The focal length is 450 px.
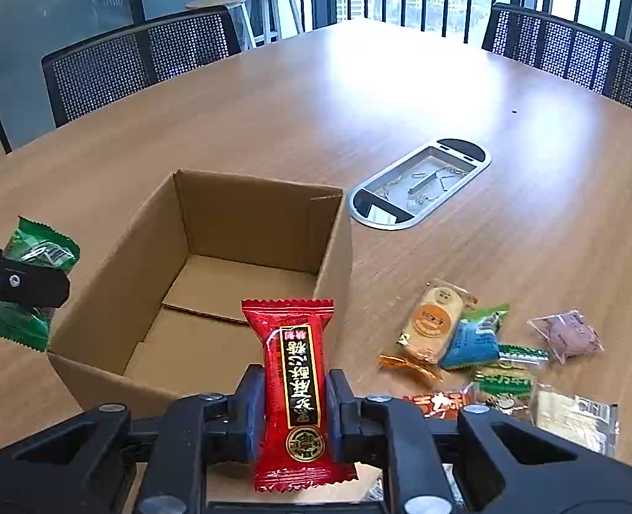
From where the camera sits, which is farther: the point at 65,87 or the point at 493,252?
the point at 65,87

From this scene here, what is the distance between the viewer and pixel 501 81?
0.81 m

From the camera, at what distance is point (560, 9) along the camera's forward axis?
137.7cm

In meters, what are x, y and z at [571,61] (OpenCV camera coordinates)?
(0.634, -0.483, 0.916)

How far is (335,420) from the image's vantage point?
0.10m

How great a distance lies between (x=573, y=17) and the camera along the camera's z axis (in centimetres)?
134.9

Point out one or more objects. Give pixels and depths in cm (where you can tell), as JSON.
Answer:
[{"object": "wooden table", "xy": [406, 99], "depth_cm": 72.4}, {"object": "metal cable hatch", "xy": [421, 184]}, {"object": "green packet", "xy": [33, 257]}, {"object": "red candy packet", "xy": [293, 384], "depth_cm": 13.2}]

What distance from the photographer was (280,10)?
7.054 feet

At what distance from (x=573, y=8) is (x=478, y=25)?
1.521 ft

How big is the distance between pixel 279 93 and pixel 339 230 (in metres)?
0.51

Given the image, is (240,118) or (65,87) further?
(65,87)

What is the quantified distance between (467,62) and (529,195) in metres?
0.50

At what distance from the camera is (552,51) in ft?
3.07

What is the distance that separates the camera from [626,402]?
0.31 m

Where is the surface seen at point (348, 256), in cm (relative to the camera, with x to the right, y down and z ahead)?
(2.7, -0.1, 37.4)

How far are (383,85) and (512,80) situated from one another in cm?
28.7

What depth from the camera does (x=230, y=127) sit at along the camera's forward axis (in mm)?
662

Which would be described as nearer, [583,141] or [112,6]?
[583,141]
